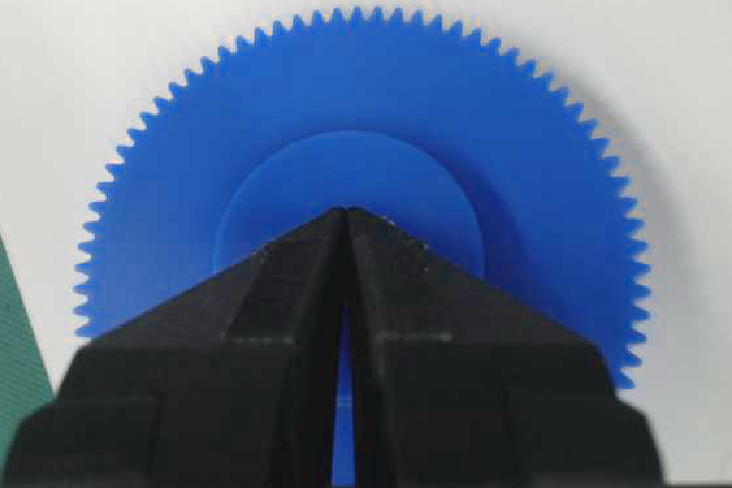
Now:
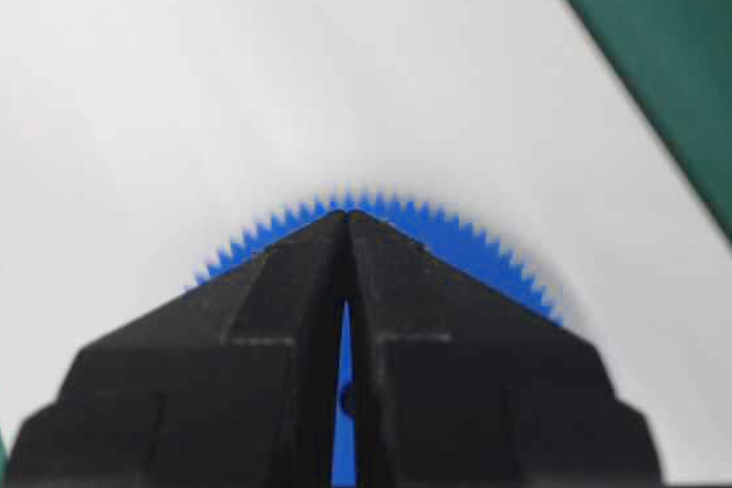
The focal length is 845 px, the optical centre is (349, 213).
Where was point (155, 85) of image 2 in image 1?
out of view
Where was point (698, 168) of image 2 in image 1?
out of view
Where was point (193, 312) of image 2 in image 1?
on the gripper
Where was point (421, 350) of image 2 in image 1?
on the gripper
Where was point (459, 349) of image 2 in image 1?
on the gripper
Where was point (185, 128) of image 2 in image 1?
out of view
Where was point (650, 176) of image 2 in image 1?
out of view
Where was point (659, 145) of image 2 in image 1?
out of view
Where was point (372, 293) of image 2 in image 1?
on the gripper
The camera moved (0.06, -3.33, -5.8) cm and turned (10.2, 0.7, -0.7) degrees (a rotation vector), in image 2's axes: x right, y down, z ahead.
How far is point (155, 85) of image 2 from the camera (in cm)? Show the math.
Same point in image 1: out of view, so can't triangulate
Depth by eye ~ 30.5 cm
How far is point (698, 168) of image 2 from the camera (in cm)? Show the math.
Same point in image 1: out of view, so can't triangulate
Depth by eye ~ 28.0 cm
